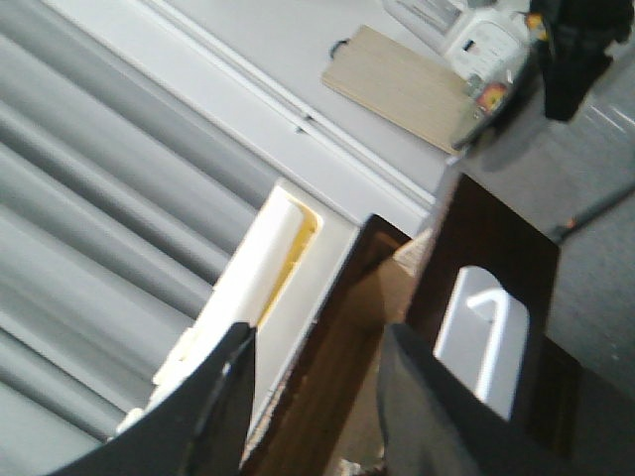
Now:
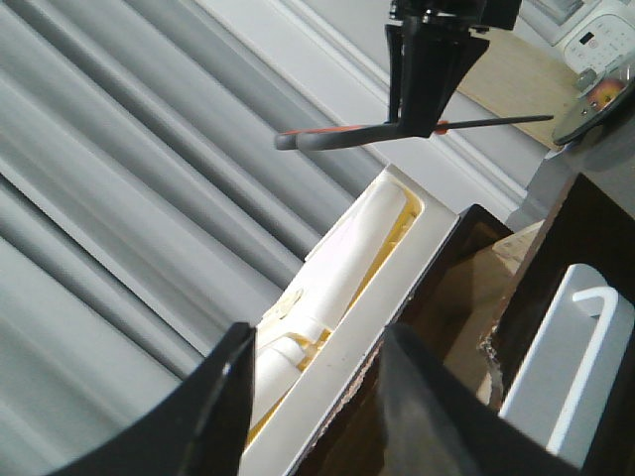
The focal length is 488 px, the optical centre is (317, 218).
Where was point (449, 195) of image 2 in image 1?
[360, 209]
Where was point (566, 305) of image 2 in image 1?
[462, 312]
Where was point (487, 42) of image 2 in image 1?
moved
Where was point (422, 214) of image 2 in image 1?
[321, 230]
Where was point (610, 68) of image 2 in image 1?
[493, 73]
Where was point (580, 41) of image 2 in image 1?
[464, 48]
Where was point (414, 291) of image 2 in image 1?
[319, 312]
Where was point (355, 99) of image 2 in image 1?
[259, 118]
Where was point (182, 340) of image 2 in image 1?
[88, 393]
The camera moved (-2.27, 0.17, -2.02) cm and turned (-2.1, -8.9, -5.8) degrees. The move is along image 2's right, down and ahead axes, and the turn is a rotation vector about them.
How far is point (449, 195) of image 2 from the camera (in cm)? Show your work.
Match in image 1: (360, 209)
Lens distortion: small
Corrected for the turn = (360, 209) rotated by (2.1, 8.9, 5.8) degrees = (440, 199)
Parallax in x = 440 - 449 = -9 px, too small to triangulate
Estimated depth: about 114.2 cm
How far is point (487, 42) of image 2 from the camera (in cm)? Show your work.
Match in image 1: it moved, so can't triangulate
Estimated depth: about 29.9 cm
